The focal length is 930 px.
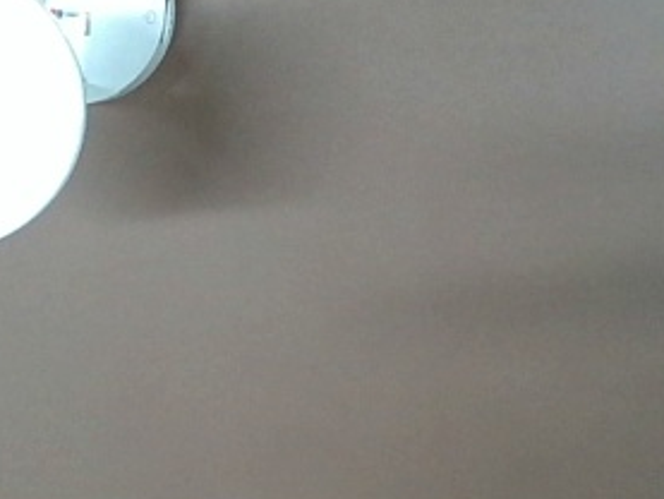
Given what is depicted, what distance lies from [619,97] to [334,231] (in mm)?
197

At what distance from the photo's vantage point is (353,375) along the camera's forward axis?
0.62 metres

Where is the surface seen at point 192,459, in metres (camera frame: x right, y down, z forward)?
(-0.095, 0.143, 0.628)

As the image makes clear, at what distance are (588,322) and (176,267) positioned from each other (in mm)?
272

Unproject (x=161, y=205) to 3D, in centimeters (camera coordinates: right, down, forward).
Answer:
(-11.1, -2.9, 59.8)

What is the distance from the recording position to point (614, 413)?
62.7cm

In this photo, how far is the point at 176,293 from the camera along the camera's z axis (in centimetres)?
60.8

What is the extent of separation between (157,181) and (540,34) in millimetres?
258

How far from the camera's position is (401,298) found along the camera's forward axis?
0.61 meters

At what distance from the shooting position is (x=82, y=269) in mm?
605

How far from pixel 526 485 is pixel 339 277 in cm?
19.3

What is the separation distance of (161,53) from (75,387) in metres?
0.23

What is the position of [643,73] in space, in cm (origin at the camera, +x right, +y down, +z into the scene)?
(19.3, -11.0, 58.9)

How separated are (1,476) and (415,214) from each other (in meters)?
0.34

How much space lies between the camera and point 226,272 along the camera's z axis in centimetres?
60.6

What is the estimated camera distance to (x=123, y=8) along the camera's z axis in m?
0.54

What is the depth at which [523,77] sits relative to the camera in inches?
23.16

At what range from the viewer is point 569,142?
0.60 metres
